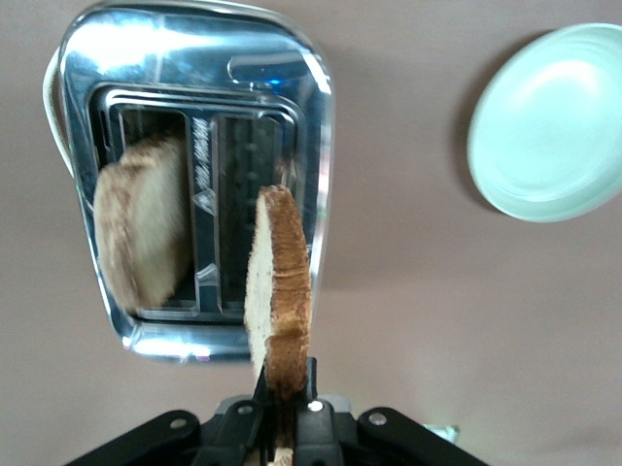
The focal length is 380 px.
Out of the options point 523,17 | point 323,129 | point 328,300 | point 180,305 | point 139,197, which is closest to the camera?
point 139,197

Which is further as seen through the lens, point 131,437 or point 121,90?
point 121,90

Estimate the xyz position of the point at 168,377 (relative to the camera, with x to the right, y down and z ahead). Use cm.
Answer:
(-21.0, 20.2, 54.1)

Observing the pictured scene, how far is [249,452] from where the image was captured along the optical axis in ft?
0.314

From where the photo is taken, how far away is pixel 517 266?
1.603ft

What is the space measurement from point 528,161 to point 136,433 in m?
0.448

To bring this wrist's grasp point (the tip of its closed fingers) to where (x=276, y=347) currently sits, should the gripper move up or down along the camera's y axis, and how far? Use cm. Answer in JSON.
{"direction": "up", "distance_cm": 2.0}

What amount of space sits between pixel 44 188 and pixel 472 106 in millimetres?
472

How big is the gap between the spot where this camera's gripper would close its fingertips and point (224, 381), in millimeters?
431

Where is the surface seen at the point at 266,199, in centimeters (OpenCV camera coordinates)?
(-2.1, -1.7, 17.2)

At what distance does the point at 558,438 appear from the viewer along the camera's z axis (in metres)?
0.651

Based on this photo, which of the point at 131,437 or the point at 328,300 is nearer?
the point at 131,437

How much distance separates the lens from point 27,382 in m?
0.531

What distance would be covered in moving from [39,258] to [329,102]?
42.2 cm

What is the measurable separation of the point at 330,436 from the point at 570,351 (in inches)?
24.03

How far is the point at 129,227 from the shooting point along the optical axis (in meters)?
0.195

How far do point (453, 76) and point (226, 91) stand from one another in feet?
0.892

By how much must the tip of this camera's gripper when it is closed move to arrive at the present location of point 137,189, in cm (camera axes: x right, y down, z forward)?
(-8.3, -8.7, 3.5)

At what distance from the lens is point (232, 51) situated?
19.7 centimetres

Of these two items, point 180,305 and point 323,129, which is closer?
point 323,129

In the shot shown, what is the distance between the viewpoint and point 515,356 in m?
0.559

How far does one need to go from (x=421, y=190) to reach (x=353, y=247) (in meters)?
0.104

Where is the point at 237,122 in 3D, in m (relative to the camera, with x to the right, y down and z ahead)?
(-0.045, -0.068, 0.222)

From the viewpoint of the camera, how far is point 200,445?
10.7 centimetres

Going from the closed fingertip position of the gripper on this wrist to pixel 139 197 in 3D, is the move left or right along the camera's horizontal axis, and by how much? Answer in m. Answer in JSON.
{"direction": "left", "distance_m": 0.083}

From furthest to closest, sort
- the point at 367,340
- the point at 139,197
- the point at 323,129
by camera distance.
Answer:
the point at 367,340, the point at 323,129, the point at 139,197

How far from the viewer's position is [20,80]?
0.362 m
